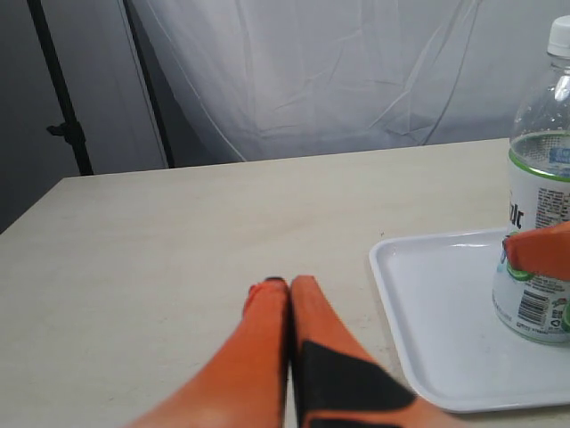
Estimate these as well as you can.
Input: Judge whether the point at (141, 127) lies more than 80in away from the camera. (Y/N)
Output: N
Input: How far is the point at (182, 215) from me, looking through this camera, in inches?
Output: about 23.2in
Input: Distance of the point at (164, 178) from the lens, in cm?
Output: about 70.3cm
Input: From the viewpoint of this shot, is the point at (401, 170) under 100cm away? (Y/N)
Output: Y
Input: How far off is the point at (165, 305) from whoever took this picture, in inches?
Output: about 16.8in
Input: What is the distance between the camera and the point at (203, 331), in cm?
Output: about 39.3cm
